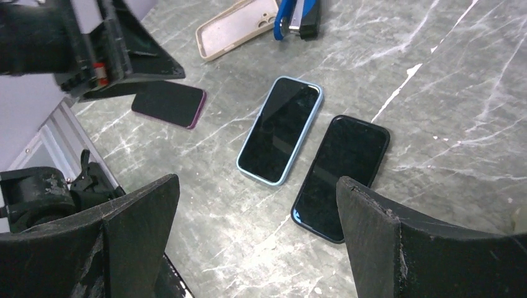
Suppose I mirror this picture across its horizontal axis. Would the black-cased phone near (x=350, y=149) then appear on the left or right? Right
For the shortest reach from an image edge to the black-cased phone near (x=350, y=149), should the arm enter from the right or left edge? Right
